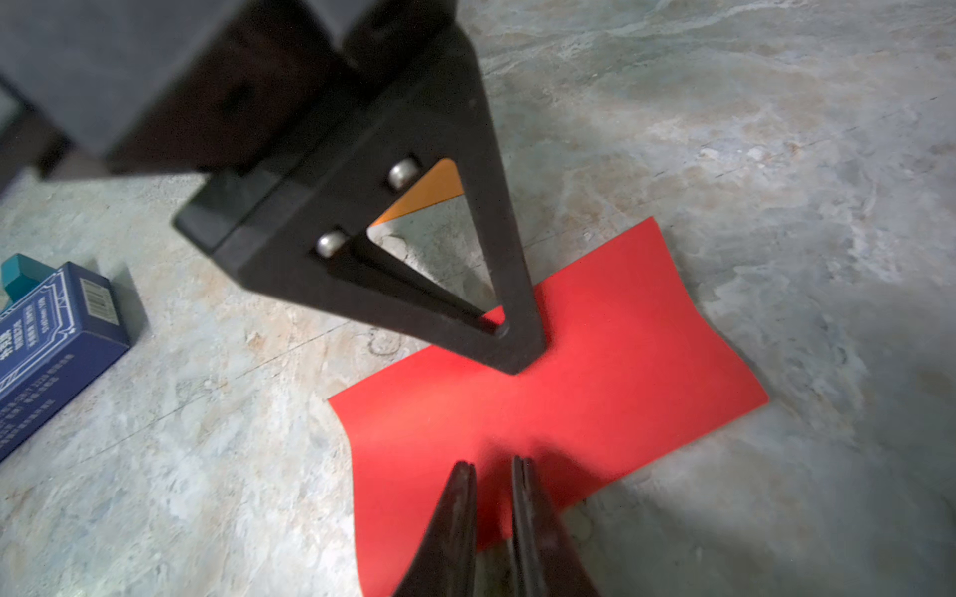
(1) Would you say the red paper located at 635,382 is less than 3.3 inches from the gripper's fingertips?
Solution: yes
